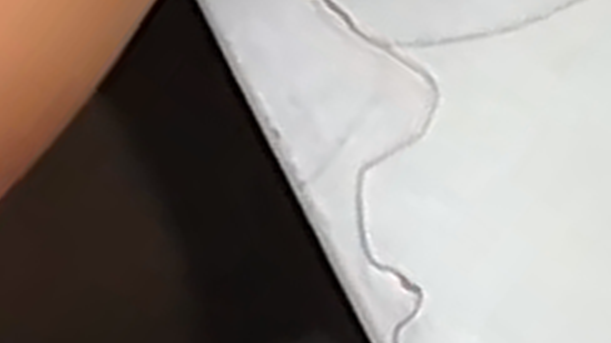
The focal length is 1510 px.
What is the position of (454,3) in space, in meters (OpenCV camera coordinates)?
(0.055, -0.062, 0.557)

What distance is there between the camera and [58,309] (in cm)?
72.6

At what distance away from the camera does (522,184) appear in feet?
1.73

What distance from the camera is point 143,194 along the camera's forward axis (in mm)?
716

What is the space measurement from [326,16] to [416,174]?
2.80 inches

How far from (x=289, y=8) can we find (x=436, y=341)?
0.14m

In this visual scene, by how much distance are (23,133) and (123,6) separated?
6.0cm

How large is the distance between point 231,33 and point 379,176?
0.08 meters

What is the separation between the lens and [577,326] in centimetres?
50.8

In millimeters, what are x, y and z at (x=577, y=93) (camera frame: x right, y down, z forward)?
(98, -28, 539)

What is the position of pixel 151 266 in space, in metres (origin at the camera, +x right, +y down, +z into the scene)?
(-0.073, 0.045, 0.731)

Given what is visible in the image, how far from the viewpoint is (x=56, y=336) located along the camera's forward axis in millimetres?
734

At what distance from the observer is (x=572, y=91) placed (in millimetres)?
539

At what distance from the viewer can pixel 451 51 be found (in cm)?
55.6

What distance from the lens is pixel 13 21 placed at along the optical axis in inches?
19.53

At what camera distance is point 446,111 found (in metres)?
0.55

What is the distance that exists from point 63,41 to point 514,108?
160 millimetres

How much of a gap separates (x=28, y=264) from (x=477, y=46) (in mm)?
259
